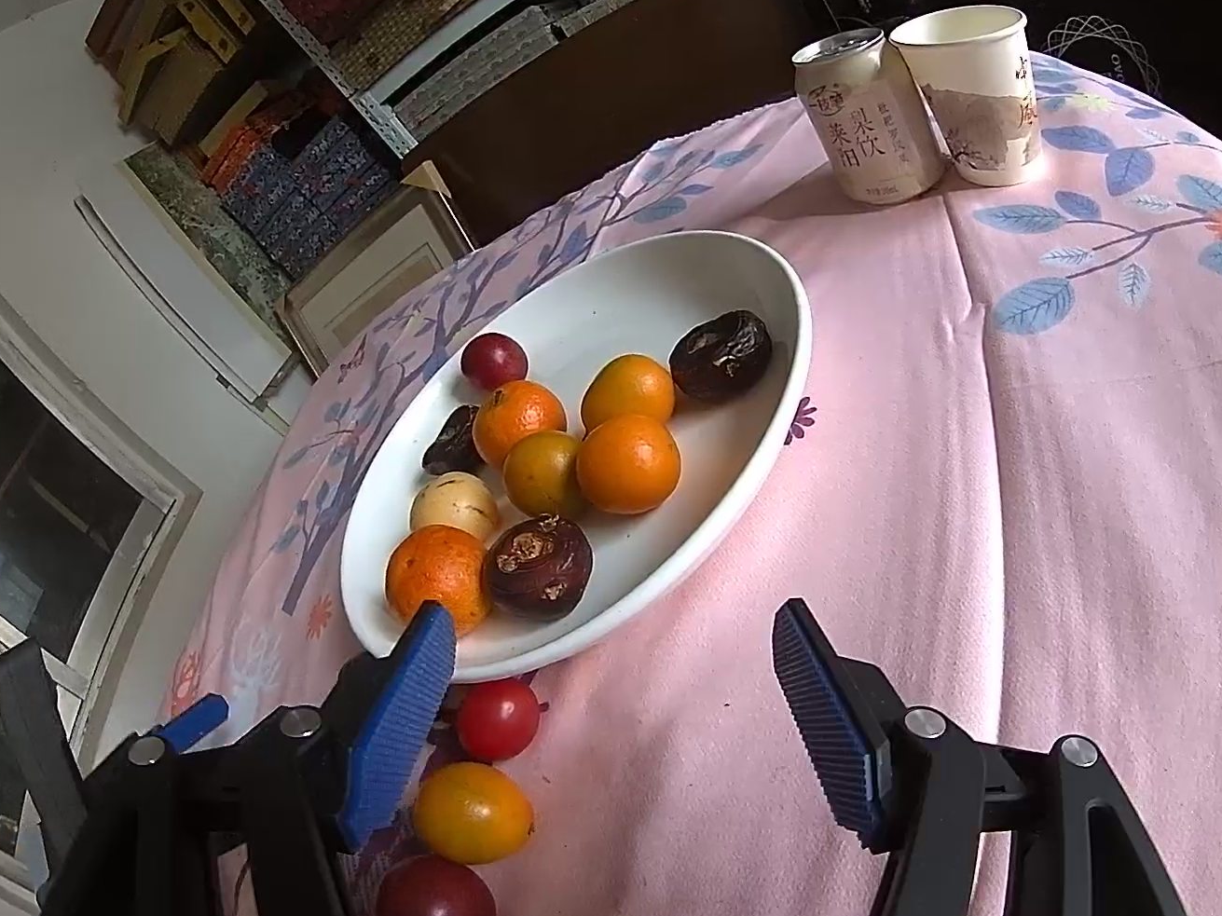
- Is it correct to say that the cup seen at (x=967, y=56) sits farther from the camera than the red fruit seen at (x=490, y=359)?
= no
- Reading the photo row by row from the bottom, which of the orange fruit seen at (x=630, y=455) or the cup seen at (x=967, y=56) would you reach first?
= the orange fruit
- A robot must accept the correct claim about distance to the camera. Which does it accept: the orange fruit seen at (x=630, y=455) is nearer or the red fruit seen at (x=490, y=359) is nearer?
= the orange fruit is nearer
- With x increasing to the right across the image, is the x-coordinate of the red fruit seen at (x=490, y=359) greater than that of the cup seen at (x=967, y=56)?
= no
